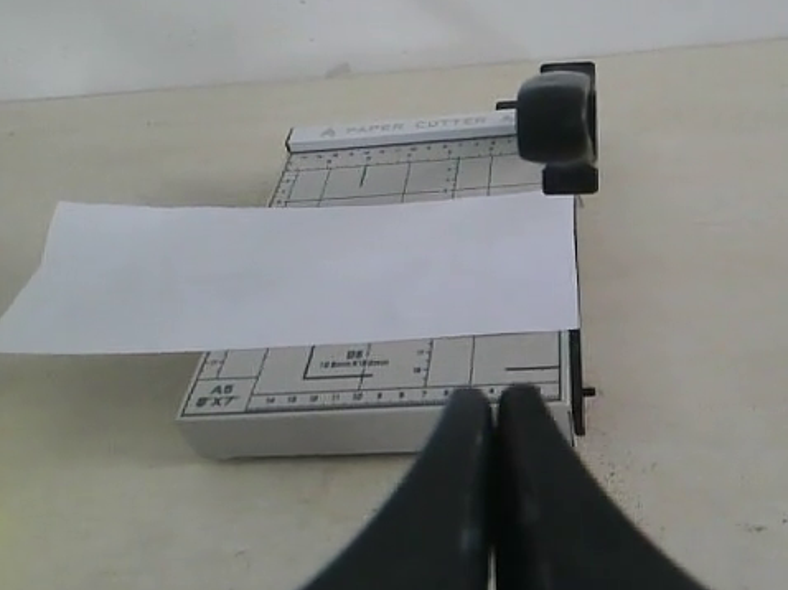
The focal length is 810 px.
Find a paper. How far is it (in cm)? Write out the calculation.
Location: (132, 279)
Endpoints: (32, 279), (574, 268)
Apparent span = √((574 - 32)² + (279 - 268)²) = 542 px
Actual span ≈ 29.2 cm
Distance = focal length × actual span / apparent span = 810 × 29.2 / 542 = 43.6 cm
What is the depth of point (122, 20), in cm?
63.7
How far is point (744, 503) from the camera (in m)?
0.339
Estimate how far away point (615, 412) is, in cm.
38.1
